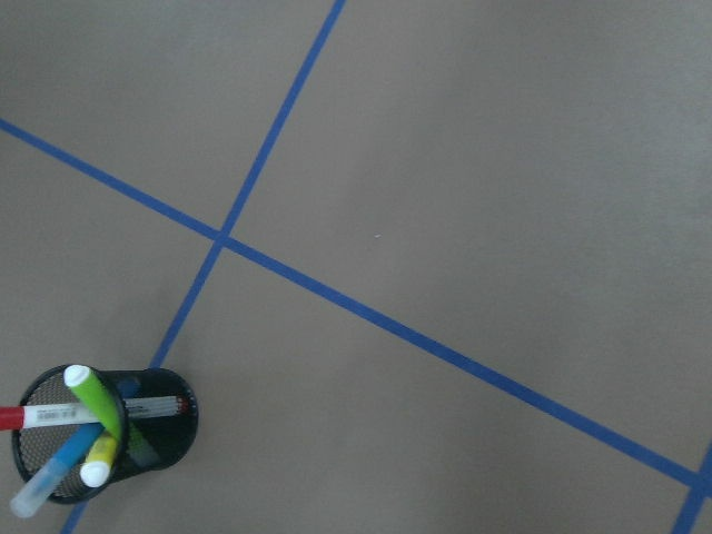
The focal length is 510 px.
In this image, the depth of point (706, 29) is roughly 38.1 centimeters.
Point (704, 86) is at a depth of 37.5 centimeters.
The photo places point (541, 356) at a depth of 36.8 centimeters.
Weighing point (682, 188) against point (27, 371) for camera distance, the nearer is point (682, 188).
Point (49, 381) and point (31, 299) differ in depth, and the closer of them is point (49, 381).
